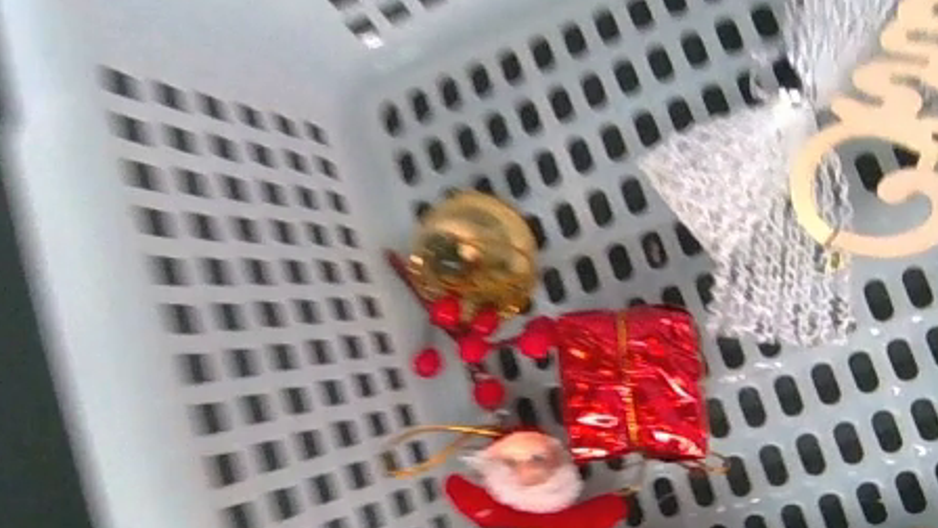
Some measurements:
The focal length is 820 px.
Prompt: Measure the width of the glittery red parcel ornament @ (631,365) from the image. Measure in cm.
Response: about 3 cm

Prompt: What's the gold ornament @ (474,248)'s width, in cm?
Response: about 4 cm

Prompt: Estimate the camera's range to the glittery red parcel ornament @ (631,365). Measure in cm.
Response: about 19 cm

